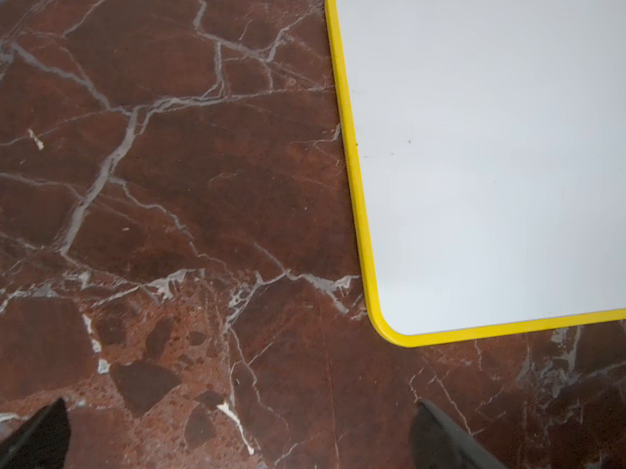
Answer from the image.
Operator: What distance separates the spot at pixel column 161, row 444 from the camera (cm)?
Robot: About 16.1 centimetres
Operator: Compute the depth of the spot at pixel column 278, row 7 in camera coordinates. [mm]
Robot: About 219 millimetres
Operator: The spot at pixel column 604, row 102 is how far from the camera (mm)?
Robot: About 290 millimetres
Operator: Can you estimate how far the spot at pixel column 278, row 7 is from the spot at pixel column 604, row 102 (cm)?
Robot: About 22.9 centimetres
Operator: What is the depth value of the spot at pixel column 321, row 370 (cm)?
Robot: About 19.5 centimetres
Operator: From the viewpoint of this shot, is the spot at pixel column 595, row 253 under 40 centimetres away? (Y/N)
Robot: Y
